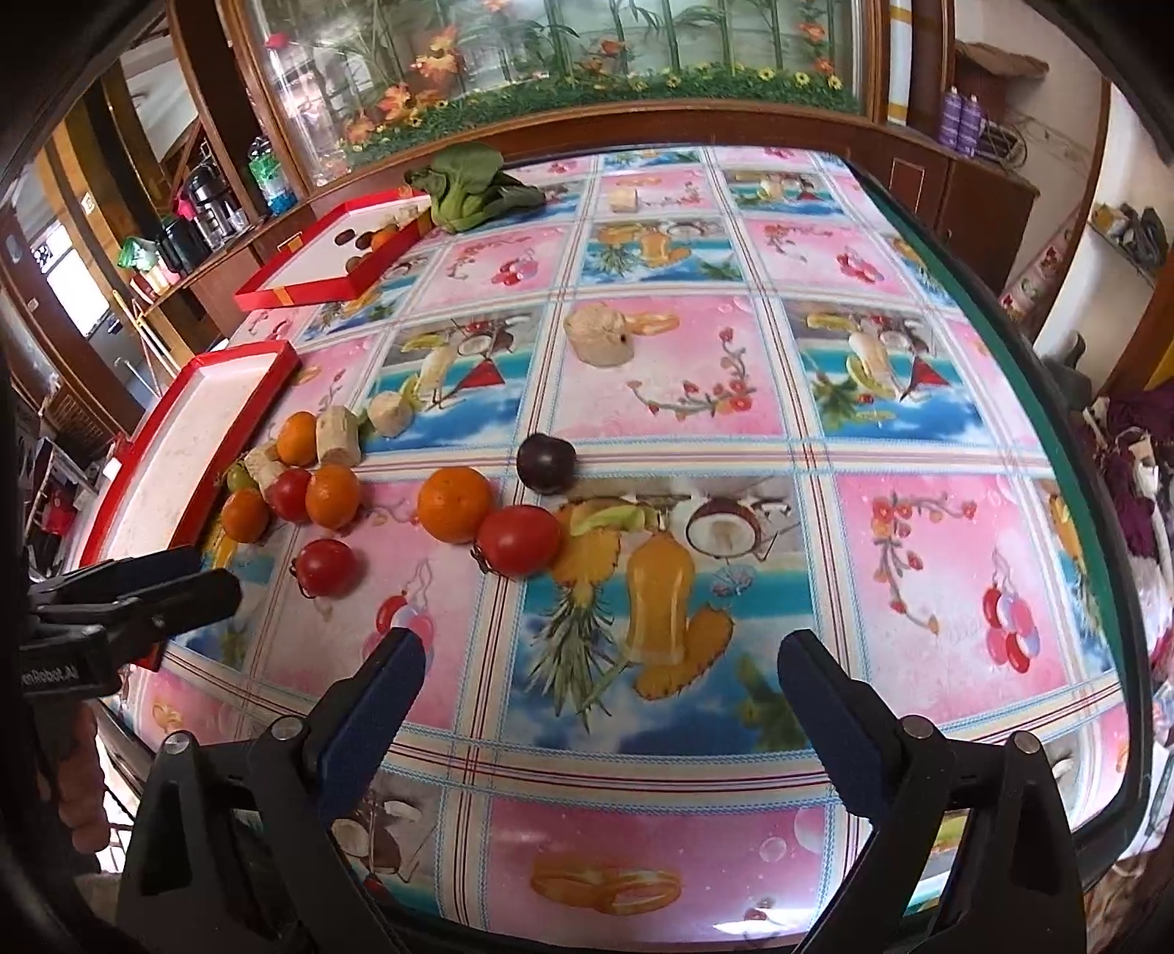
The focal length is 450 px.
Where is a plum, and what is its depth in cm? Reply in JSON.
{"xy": [547, 461], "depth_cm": 20.3}
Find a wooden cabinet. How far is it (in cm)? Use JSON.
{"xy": [558, 125], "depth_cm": 91.2}
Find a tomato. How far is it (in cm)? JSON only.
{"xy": [519, 540], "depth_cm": 17.9}
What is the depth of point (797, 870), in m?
0.110
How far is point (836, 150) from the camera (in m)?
0.880
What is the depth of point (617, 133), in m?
0.938
